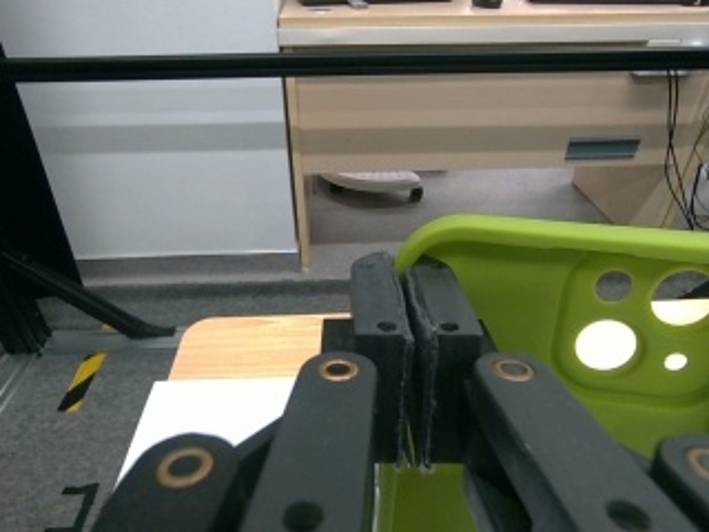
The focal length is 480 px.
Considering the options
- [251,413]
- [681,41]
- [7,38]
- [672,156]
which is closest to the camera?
[251,413]

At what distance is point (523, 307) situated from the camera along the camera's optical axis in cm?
11.6

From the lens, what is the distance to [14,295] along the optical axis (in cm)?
118.0

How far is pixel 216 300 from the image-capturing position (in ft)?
4.81

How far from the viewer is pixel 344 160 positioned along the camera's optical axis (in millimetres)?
1404

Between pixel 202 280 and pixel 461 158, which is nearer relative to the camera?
pixel 461 158

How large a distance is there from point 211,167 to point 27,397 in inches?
29.34

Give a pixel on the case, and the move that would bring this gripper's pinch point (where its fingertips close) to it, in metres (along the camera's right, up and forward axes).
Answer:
[563, 322], offset (0.042, -0.006, 0.003)

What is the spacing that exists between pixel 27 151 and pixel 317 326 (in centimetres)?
95.6

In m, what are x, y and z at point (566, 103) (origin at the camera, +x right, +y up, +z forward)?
(0.587, 0.452, 1.333)

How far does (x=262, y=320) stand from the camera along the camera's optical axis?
1.504 feet

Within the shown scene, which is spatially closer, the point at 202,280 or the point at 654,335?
the point at 654,335

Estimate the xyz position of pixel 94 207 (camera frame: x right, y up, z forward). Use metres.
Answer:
(-0.768, 0.173, 1.400)

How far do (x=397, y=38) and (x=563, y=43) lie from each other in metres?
0.42

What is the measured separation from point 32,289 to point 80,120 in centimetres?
46.1

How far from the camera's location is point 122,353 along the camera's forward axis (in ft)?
4.20

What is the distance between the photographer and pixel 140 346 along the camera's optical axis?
129.9 cm

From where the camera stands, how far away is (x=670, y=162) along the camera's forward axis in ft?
4.74
